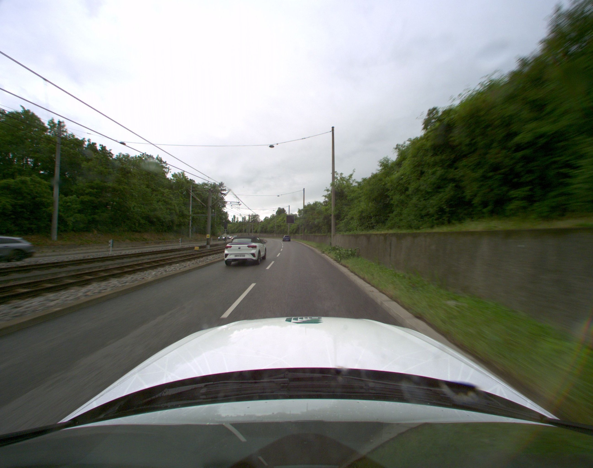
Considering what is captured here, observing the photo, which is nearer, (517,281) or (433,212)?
(517,281)

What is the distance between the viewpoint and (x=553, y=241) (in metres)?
3.12

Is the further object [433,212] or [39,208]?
[39,208]

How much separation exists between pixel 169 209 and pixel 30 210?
21217mm

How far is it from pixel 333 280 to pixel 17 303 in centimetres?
791

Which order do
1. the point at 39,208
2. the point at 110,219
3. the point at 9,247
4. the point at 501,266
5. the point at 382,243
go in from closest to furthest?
the point at 501,266
the point at 382,243
the point at 9,247
the point at 39,208
the point at 110,219

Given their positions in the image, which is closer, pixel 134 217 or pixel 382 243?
pixel 382 243

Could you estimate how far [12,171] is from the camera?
23.4m

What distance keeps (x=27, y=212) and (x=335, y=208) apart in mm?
27017

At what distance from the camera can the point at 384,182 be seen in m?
10.8

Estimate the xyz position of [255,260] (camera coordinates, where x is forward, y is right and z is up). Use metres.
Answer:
(10.72, -2.19, -1.31)

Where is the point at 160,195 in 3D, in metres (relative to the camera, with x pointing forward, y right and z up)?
(40.42, -25.54, 6.59)

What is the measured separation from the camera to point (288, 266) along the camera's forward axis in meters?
10.9

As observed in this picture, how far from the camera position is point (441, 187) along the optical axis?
24.9ft

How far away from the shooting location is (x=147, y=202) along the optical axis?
34426mm

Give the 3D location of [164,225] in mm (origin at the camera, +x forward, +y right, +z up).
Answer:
(39308, -24181, 1201)

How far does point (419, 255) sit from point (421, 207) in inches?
93.0

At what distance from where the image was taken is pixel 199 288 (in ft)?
21.1

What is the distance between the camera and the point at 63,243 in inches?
833

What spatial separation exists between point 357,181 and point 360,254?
14.4 ft

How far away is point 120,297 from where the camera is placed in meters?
5.73

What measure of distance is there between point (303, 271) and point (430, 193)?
18.3 feet

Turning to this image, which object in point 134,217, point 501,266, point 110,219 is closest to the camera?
point 501,266
